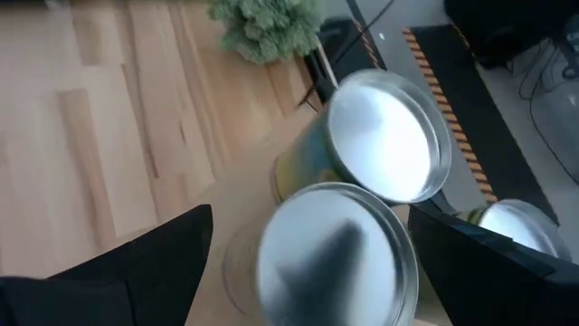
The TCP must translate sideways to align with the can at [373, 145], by 29 mm to the right.
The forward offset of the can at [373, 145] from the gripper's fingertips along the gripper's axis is 35 mm.
